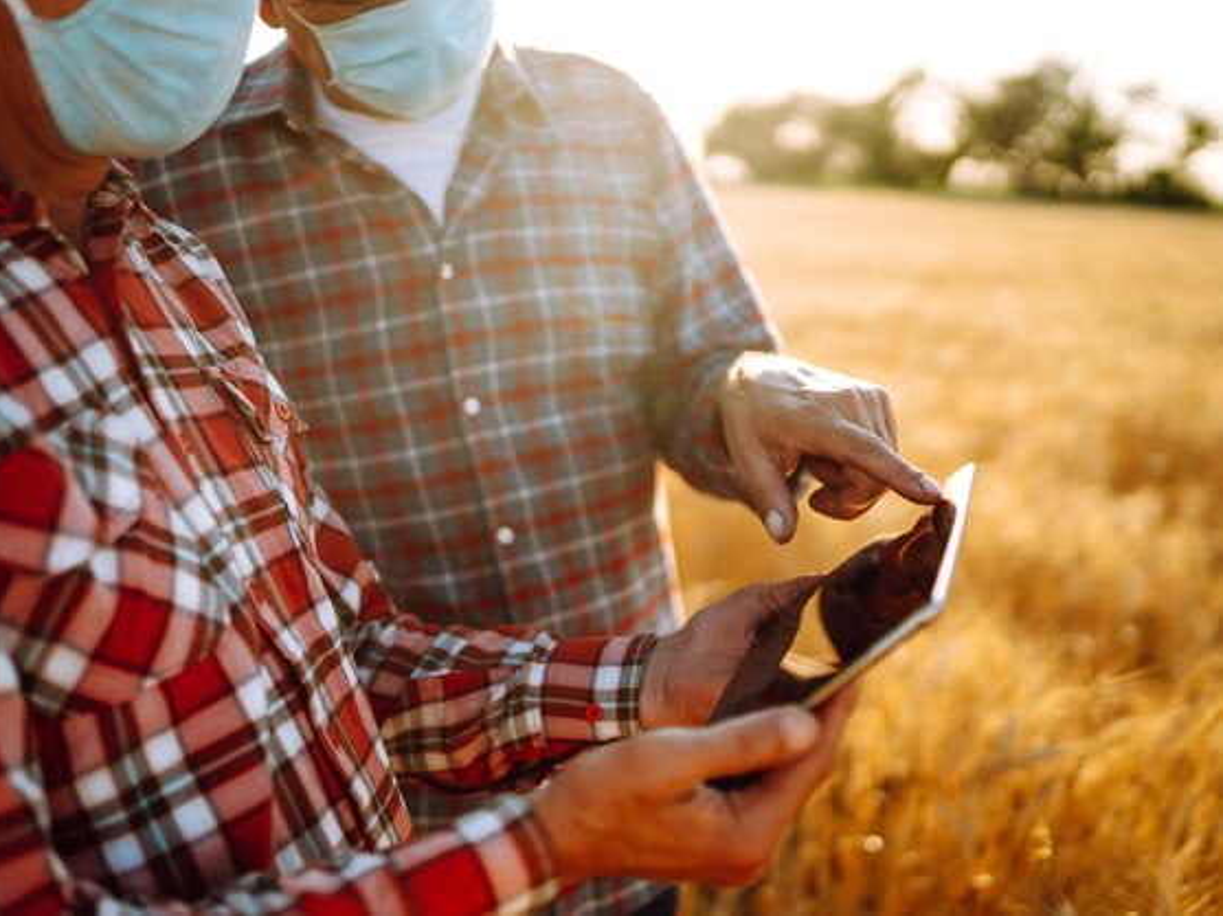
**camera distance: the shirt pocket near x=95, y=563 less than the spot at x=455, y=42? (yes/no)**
Yes.

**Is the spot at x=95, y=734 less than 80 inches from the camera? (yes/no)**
Yes.

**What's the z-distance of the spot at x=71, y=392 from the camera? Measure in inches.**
35.0

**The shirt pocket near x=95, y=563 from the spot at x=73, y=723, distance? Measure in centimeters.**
8.9

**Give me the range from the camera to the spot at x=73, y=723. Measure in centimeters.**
85.9

